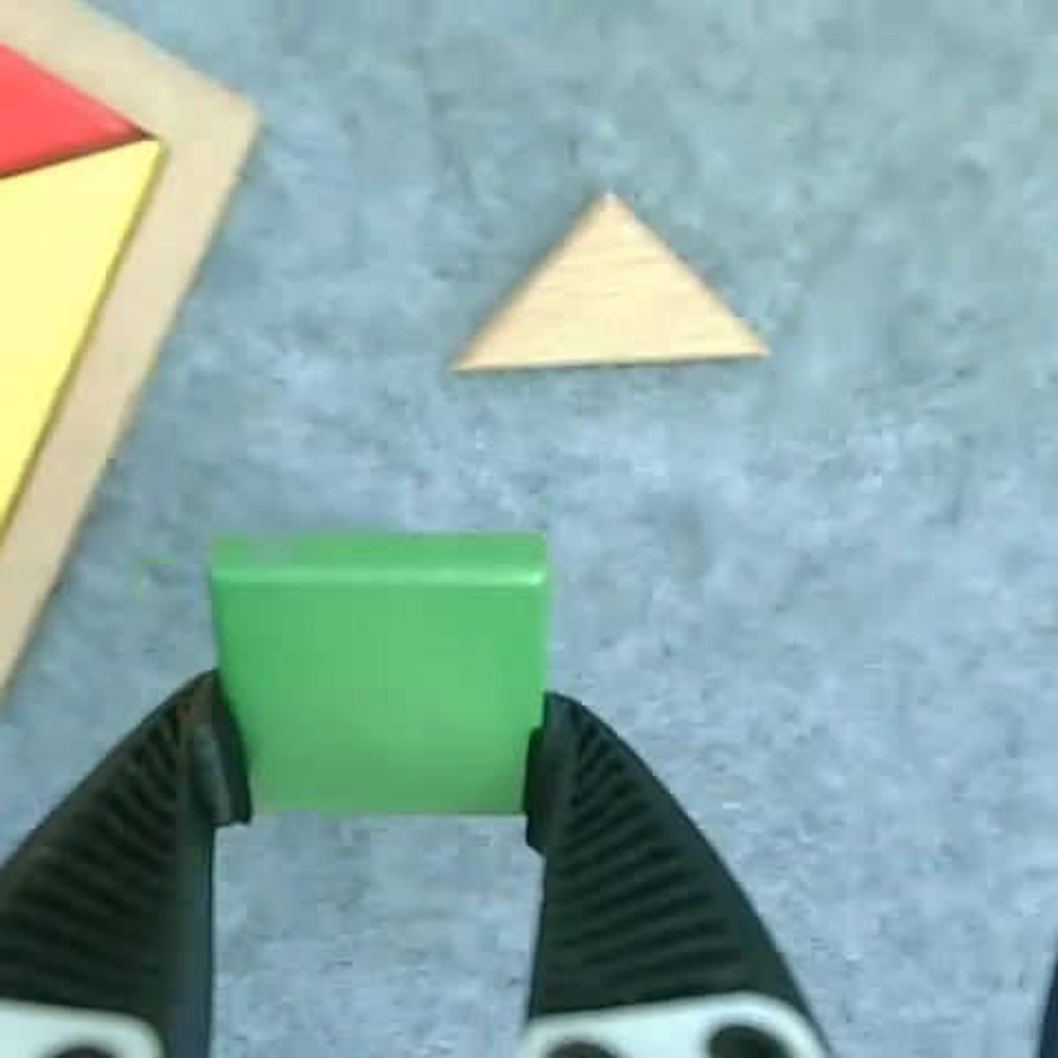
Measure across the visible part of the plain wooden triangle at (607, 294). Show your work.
Physical size: about 2.4 cm
Opposite edges: (603, 197), (610, 364)
Apparent size = sqrt((610 - 603)^2 + (364 - 197)^2) = 167 px
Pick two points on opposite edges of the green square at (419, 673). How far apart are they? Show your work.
Physical size: about 3.7 cm
Opposite edges: (221, 673), (545, 673)
Apparent size = 545 - 221 = 324 px
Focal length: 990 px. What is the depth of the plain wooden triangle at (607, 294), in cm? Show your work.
Depth = focal length * physical size / apparent size = 990 * 2.4 / 167 = 14.2 cm
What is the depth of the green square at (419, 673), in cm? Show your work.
Depth = focal length * physical size / apparent size = 990 * 3.7 / 324 = 11.3 cm
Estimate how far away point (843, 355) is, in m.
0.156
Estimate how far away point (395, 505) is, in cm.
16.9
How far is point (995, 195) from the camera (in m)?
0.145
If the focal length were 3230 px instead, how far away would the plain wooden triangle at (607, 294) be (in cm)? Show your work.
Depth = focal length * physical size / apparent size = 3230 * 2.4 / 167 = 46.4 cm
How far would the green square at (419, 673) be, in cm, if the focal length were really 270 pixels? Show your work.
Depth = focal length * physical size / apparent size = 270 * 3.7 / 324 = 3.1 cm
